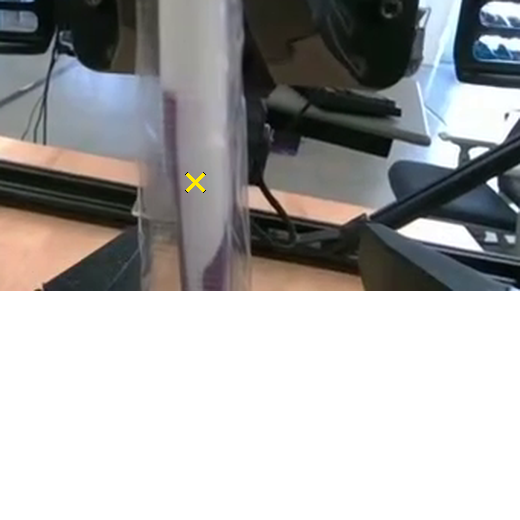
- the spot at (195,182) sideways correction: Left by 11 mm.
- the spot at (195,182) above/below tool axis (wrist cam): Up by 32 mm.
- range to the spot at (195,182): 60 mm.
